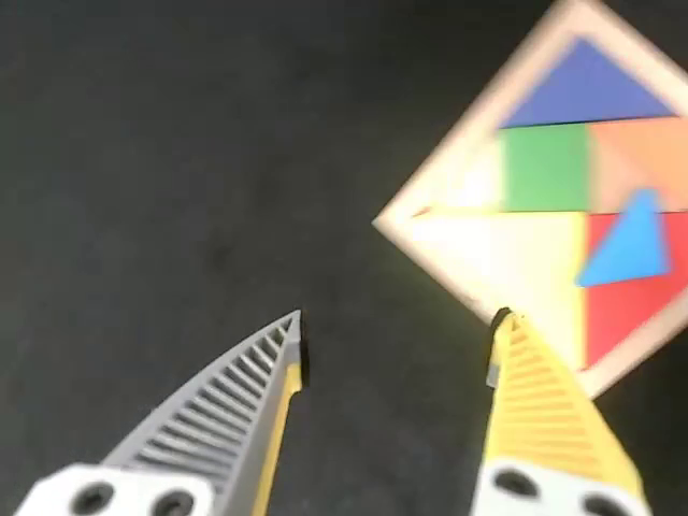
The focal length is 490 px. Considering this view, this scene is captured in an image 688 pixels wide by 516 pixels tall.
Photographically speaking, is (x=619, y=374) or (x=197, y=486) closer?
(x=197, y=486)

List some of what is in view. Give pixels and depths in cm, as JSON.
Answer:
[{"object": "blue triangle", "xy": [629, 242], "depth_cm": 20.2}]

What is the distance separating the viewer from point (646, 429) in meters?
0.216

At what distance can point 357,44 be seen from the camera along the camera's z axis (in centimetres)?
21.7

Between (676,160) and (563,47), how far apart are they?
0.063 meters

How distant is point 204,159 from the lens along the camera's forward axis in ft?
0.790

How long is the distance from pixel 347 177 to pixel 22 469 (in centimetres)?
26.5

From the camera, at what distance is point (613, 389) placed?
0.711 feet

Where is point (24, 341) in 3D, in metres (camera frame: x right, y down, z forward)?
(-0.176, 0.051, 0.281)

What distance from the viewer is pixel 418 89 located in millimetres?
214

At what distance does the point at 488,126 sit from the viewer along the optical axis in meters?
0.206

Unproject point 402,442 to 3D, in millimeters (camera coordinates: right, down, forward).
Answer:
(35, 94, 242)

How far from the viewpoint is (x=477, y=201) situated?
21.3 cm

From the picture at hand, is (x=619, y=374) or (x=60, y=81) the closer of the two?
(x=619, y=374)

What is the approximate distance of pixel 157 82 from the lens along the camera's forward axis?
0.239m

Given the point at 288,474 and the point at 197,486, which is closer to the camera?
the point at 197,486

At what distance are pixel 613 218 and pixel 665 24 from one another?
7.8cm

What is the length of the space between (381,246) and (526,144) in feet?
0.249
